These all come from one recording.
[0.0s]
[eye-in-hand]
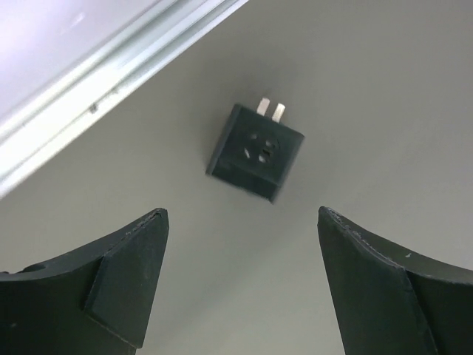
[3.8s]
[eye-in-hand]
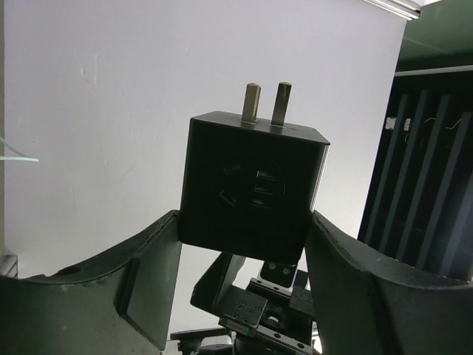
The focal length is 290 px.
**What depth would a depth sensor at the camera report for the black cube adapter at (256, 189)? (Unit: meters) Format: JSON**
{"estimate_m": 0.124}

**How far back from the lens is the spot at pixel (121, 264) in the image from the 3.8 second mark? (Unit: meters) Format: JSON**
{"estimate_m": 0.078}

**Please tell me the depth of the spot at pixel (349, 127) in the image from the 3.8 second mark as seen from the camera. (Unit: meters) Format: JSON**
{"estimate_m": 0.820}

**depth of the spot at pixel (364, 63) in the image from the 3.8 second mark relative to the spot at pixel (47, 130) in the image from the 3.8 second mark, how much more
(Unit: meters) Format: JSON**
{"estimate_m": 0.209}

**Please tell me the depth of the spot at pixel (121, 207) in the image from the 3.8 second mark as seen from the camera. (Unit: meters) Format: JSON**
{"estimate_m": 0.666}

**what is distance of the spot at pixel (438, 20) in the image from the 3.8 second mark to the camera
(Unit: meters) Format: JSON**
{"estimate_m": 1.138}

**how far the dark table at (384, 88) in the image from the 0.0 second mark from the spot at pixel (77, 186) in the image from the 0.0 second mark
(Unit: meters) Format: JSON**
{"estimate_m": 0.307}

